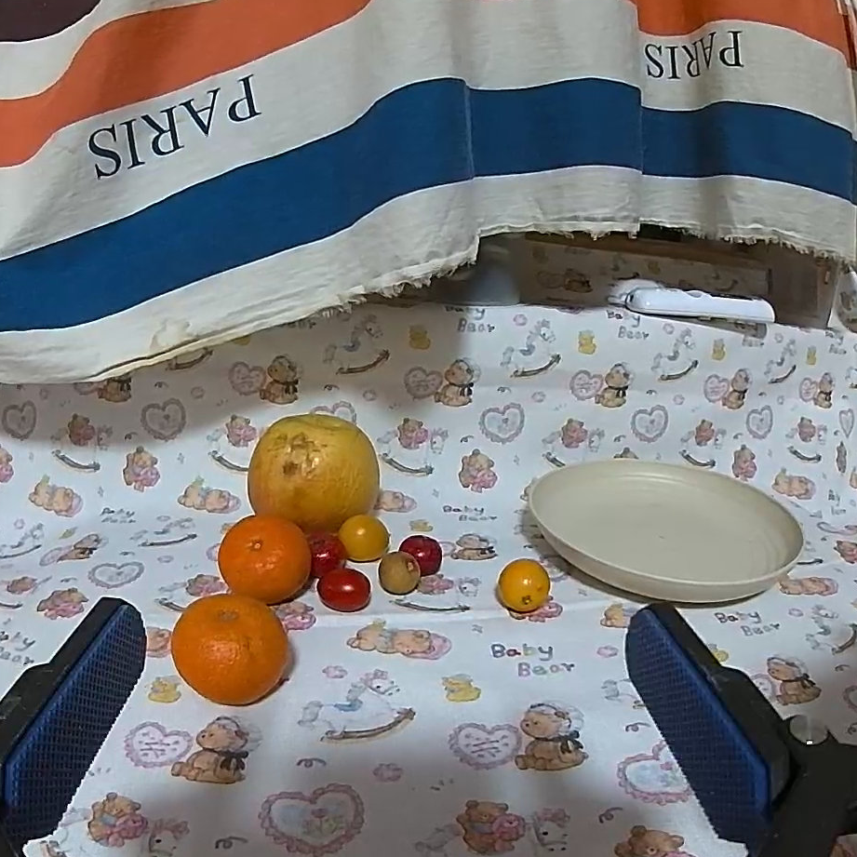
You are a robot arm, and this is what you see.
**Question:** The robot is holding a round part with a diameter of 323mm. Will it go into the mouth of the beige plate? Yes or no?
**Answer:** No

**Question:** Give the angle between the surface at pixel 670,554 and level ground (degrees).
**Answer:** 1 degree

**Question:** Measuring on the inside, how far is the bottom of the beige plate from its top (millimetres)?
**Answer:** 22mm

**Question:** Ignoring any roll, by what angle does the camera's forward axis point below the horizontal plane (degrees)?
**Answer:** 17 degrees

